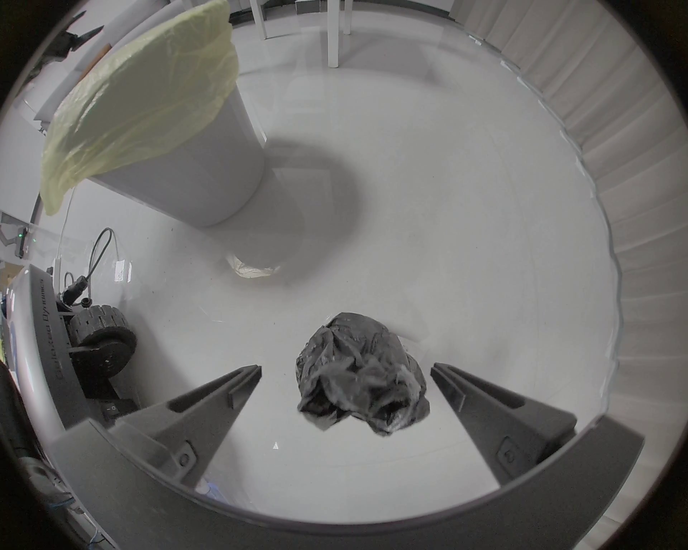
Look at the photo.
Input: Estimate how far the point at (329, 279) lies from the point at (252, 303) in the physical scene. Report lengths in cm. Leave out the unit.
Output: 10.3
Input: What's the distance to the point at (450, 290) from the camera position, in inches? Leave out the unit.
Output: 8.8
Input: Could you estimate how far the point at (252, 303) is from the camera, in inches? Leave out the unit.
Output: 8.7
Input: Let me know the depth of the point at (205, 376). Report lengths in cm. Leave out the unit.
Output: 20.6
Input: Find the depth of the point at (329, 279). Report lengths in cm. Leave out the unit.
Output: 22.6
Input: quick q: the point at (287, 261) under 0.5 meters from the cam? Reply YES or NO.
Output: YES
